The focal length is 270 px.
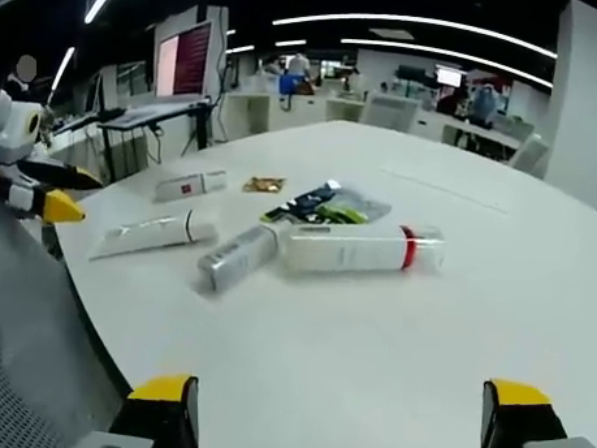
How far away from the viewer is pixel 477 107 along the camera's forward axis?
10.735 feet

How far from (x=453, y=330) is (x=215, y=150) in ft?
2.262

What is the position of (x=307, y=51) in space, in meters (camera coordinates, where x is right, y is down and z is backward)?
(0.091, -3.752, -5.126)

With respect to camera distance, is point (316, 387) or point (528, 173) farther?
point (528, 173)

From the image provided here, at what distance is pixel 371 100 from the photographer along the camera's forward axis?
169.4 centimetres

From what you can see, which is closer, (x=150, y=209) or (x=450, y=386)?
(x=450, y=386)

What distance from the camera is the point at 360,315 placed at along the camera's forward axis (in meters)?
0.224

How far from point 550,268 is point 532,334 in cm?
17.5

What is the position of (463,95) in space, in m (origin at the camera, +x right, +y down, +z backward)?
(3.021, -2.562, -4.151)

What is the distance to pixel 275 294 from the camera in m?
0.247

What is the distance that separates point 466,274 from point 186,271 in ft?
1.028

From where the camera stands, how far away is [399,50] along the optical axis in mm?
4808

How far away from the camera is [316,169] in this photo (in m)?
0.559

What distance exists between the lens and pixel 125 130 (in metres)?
0.548

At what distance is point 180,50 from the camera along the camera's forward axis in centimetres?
69.5

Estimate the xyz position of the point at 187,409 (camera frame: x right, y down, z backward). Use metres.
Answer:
(-0.041, 0.063, -0.076)

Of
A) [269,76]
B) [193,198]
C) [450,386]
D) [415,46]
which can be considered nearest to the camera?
[450,386]

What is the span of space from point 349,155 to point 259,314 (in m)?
0.537

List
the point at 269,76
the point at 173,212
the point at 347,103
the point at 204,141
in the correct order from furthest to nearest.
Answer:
the point at 269,76 > the point at 347,103 > the point at 204,141 > the point at 173,212

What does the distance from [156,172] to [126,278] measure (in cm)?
38.3

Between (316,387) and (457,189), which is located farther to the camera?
(457,189)

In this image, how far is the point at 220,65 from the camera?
67.0 centimetres

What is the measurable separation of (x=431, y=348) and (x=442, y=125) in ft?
7.910
